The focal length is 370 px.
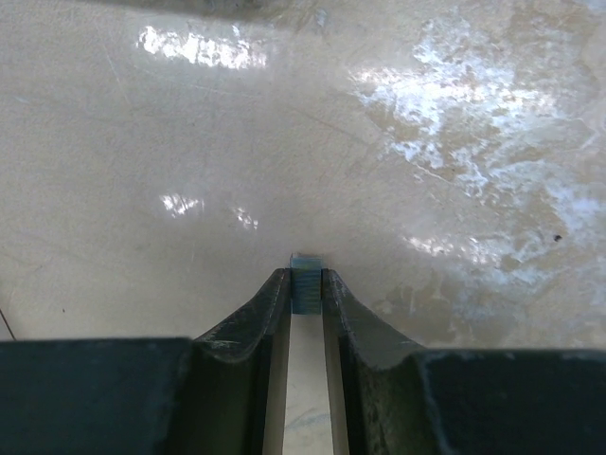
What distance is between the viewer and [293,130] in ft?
0.461

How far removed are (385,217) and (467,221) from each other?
0.105ft

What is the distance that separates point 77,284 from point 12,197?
4.5cm

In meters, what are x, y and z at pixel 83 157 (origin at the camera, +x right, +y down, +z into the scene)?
(-0.091, -0.030, 0.149)

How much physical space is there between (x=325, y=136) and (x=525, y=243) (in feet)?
0.295

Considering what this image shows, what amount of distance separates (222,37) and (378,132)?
0.066 metres

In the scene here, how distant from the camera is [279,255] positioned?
15.5 cm

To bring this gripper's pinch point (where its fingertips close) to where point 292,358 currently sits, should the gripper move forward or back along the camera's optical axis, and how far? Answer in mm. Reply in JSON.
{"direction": "forward", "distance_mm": 20}

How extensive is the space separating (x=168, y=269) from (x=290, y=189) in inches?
2.53

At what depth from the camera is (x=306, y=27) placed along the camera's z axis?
13.0 cm

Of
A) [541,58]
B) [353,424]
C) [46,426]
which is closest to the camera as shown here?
[46,426]

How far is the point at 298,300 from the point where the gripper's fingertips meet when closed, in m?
0.011

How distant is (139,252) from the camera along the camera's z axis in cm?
15.9

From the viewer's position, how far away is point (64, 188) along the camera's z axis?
153 mm

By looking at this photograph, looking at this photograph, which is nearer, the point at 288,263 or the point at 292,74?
the point at 292,74

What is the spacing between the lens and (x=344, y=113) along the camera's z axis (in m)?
0.138

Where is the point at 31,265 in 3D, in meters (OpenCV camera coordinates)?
(-0.124, 0.015, 0.164)

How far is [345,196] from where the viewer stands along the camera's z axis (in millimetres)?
147

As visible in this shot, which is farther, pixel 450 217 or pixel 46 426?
pixel 450 217

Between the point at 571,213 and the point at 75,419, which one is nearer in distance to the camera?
the point at 75,419

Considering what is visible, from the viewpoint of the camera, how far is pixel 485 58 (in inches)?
5.09

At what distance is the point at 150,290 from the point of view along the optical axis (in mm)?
164

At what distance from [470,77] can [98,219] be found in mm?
156

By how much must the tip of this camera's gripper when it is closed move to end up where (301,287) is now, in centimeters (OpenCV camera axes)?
(-0.2, 0.4, 0.3)

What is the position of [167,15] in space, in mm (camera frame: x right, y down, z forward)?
(-51, -78, 132)

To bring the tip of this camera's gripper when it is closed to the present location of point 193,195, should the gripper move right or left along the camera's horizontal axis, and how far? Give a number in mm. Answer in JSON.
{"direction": "left", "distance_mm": 46}

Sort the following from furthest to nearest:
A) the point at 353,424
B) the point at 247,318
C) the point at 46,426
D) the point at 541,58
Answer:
the point at 541,58
the point at 247,318
the point at 353,424
the point at 46,426
